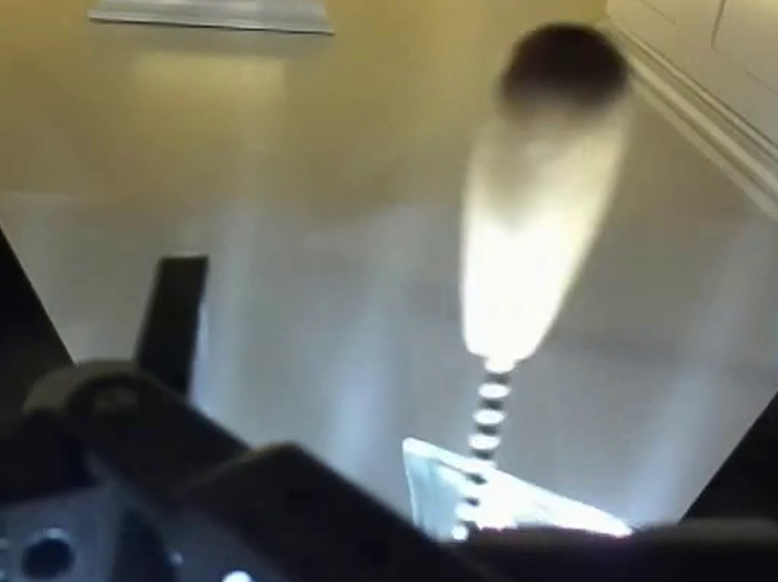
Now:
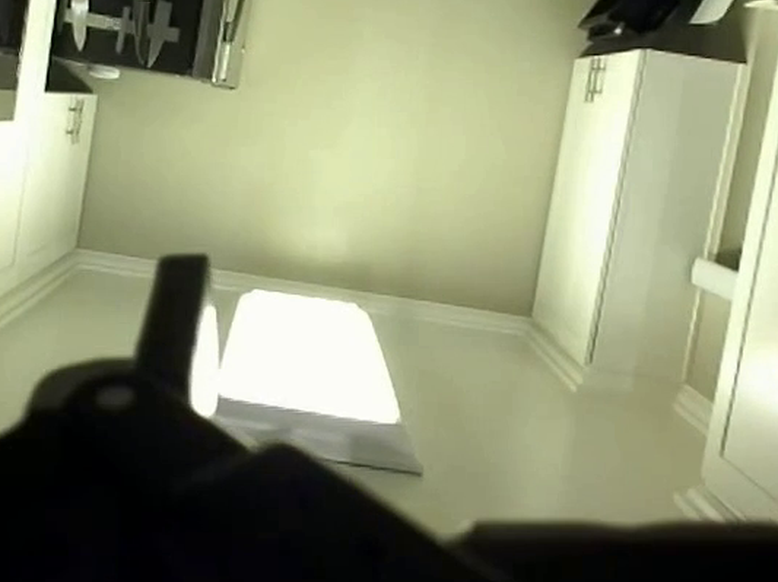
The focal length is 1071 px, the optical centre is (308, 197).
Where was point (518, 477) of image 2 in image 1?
[431, 37]
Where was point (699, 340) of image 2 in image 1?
out of view
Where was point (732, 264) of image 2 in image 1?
out of view
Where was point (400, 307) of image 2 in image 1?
out of view
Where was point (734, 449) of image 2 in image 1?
out of view
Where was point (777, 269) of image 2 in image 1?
out of view
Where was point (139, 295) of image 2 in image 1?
out of view
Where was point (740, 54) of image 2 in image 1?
out of view
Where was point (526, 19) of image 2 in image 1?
out of view
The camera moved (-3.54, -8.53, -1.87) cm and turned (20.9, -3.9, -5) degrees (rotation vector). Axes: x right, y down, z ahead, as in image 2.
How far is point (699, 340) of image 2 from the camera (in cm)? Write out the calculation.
In image 1: out of view, so can't triangulate
Estimated depth ~ 349.9 cm
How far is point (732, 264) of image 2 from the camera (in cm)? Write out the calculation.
In image 1: out of view, so can't triangulate
Estimated depth ~ 326.2 cm
